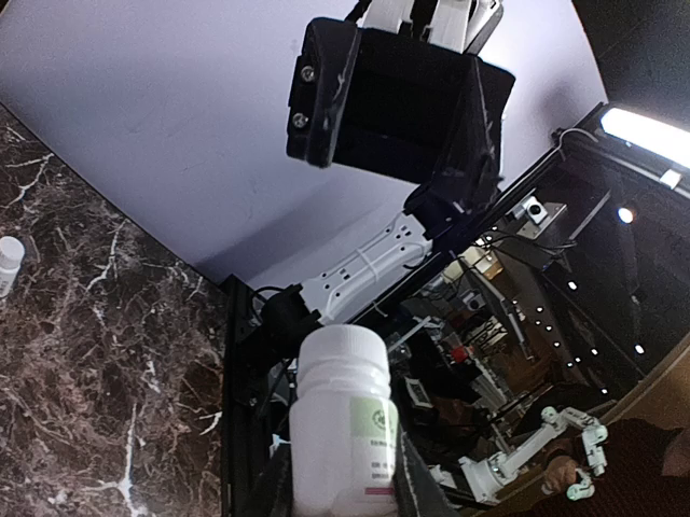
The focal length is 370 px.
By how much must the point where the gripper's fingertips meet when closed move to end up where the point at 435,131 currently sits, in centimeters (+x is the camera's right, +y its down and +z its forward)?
(4.4, -11.4, 7.0)

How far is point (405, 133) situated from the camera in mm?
165

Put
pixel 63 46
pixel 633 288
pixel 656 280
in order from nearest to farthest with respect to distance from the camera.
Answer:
pixel 63 46 → pixel 656 280 → pixel 633 288

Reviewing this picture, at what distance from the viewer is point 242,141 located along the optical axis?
1.987 ft

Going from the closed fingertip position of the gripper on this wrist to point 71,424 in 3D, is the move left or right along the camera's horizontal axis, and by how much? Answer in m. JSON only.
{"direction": "left", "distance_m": 0.243}

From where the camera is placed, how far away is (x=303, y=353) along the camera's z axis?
0.328 feet

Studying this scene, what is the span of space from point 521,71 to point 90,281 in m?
0.82

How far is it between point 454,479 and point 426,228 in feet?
2.34

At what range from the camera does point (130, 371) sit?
1.188 ft

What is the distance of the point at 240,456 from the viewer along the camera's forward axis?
0.40 metres

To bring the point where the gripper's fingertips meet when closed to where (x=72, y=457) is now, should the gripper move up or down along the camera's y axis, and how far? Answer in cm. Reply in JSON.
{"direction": "down", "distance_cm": 11.8}

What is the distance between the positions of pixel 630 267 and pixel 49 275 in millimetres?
4612

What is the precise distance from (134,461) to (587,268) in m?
4.98

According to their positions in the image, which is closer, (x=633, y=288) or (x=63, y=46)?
(x=63, y=46)

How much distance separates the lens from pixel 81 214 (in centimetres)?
45.1

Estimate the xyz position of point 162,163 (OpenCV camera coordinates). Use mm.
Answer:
(-306, -171, 591)

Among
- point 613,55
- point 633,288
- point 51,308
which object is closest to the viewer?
point 51,308

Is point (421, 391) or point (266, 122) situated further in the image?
point (421, 391)

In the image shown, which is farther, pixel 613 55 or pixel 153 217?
pixel 613 55

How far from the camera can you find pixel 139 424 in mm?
322

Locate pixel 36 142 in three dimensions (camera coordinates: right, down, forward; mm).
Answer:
(-478, -187, 435)

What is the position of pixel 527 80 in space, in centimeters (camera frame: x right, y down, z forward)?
(39.2, -36.7, 62.5)

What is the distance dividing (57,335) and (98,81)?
443mm

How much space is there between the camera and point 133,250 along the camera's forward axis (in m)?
0.51

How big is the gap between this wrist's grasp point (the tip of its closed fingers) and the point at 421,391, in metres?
3.52

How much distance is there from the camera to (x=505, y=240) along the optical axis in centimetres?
78.0

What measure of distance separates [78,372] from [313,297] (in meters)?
0.31
